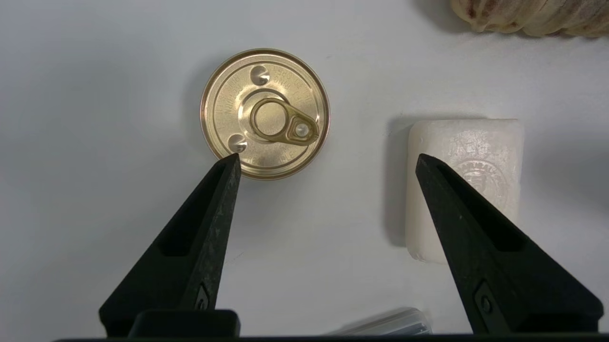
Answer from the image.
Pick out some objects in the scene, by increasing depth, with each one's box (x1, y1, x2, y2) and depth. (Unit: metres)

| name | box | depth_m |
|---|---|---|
| gold tin can | [200, 49, 330, 180] | 0.159 |
| white soap bar | [405, 119, 524, 264] | 0.169 |
| clear plastic tube | [328, 308, 432, 335] | 0.206 |

